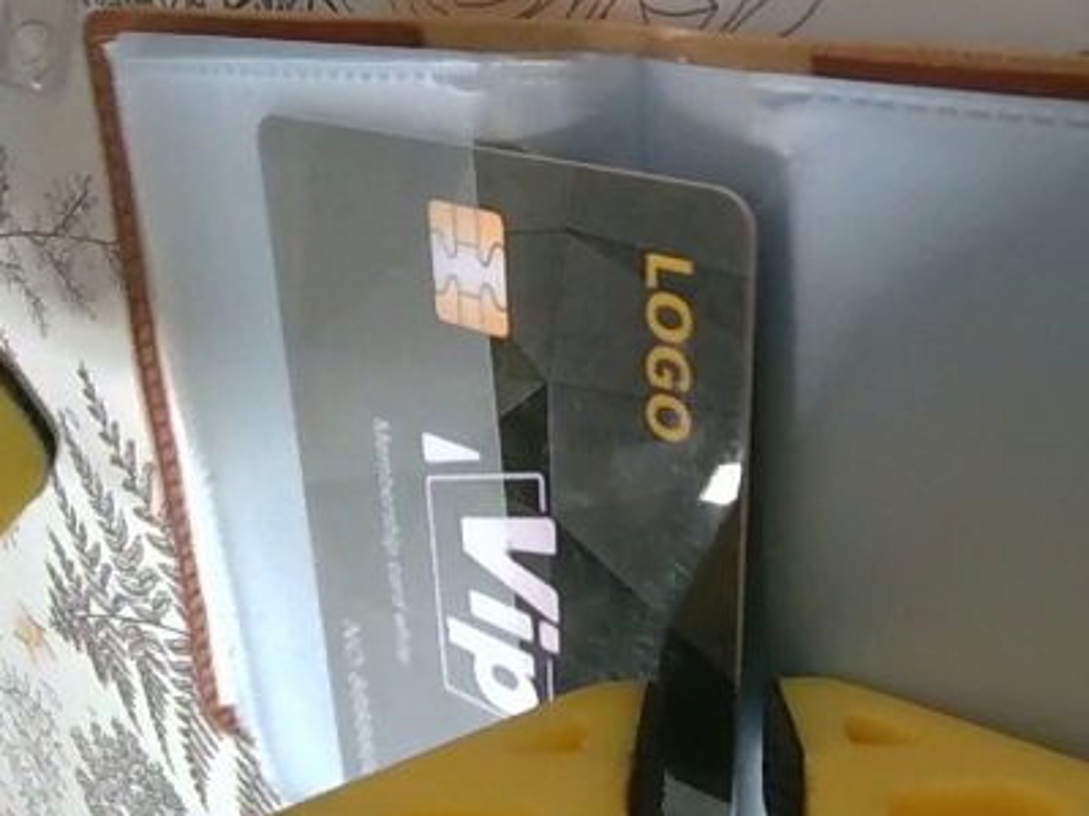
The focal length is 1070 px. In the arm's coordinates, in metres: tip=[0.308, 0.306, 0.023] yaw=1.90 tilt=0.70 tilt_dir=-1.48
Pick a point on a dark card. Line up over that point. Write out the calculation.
Dark card: pixel (507, 461)
Going straight down, the gripper lands at: (718, 727)
Offset right in the picture ≈ -0.019 m
Offset up in the picture ≈ 0.021 m
Picture right, in the arm's axes = (cos(yaw), sin(yaw)) = (cos(1.90), sin(1.90)) = (-0.323, 0.946)
Picture up, in the arm's axes = (-sin(yaw), cos(yaw)) = (-0.946, -0.323)
Move = offset right × picture right + offset up × picture up = -0.019 × (-0.323, 0.946) + 0.021 × (-0.946, -0.323) = (-0.014, -0.025) m
New position = tip + move = (0.308, 0.306) + (-0.014, -0.025) = (0.294, 0.281) m
Length of the move = √((-0.014)² + (-0.025)²) = 0.029 m
Lined up before the move (within 0.02 m)? 0.029 ≥ 0.02, so no
